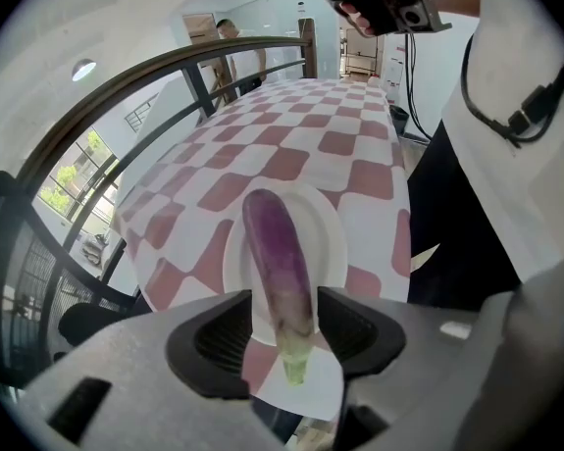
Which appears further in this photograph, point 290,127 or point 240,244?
point 290,127

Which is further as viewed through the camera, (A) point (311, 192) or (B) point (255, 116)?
(B) point (255, 116)

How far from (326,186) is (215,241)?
169 millimetres

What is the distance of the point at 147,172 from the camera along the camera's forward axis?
12.78 inches

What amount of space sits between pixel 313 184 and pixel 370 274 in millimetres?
138

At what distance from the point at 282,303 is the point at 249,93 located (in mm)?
822

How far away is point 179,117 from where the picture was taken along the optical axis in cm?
41.7

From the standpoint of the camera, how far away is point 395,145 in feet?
0.762

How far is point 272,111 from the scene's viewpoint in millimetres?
378

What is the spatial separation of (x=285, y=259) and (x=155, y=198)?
0.312m

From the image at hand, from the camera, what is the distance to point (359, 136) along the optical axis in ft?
0.848

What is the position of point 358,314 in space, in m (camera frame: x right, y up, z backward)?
(0.043, -0.050, -0.071)

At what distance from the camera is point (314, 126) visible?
29.6 centimetres

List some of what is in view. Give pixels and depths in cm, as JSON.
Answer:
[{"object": "eggplant", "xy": [279, 250], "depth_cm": 11.8}, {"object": "white plate", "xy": [334, 227], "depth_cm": 15.8}, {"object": "red-and-white checked tablecloth", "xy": [287, 133], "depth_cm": 29.3}]

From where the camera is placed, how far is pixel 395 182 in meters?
0.190

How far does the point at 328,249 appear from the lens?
15.0 centimetres

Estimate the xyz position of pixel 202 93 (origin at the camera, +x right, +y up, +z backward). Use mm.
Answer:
(-329, 548, -442)

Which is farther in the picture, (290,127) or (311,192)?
(290,127)
